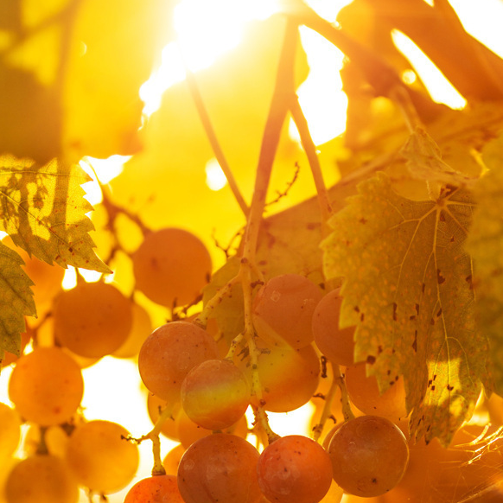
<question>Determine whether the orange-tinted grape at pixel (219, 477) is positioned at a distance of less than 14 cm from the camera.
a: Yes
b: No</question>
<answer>b</answer>
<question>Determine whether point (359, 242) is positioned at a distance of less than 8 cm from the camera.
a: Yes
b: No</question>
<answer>b</answer>
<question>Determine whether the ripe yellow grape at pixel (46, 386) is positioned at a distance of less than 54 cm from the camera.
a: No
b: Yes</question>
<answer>b</answer>
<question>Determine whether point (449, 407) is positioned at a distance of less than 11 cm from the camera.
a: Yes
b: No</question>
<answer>b</answer>
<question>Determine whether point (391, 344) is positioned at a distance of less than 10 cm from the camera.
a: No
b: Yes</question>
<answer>a</answer>
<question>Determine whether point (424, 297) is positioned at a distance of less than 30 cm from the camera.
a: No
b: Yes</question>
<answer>b</answer>
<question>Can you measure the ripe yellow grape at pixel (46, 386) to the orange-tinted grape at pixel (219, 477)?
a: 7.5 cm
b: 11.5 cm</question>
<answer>a</answer>
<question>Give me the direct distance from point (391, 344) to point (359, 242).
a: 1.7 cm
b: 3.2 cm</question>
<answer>a</answer>
